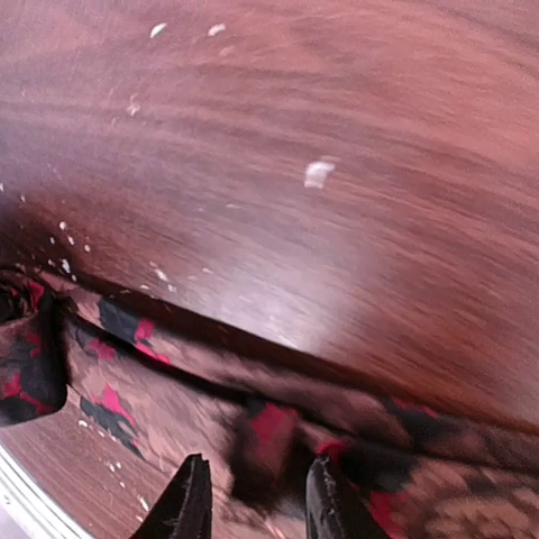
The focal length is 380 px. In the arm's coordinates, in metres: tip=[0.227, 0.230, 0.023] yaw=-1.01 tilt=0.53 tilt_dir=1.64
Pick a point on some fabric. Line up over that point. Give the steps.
Fabric: pixel (434, 474)
Where the gripper would land: (257, 471)
Error right in the picture ≈ 0.046 m
Error up in the picture ≈ 0.007 m
Picture right, in the arm's axes = (cos(yaw), sin(yaw)) = (cos(-1.01), sin(-1.01)) = (0.532, -0.847)
Picture up, in the arm's axes = (-sin(yaw), cos(yaw)) = (0.847, 0.532)
Move = error right * picture right + error up * picture up = 0.046 * (0.532, -0.847) + 0.007 * (0.847, 0.532) = (0.030, -0.035) m
New position = tip + move = (0.227, 0.230) + (0.030, -0.035) = (0.257, 0.195) m
Distance to move = sqrt(0.030^2 + (-0.035)^2) = 0.046 m
Already lined up (within 0.02 m)? 0.046 >= 0.02, so no
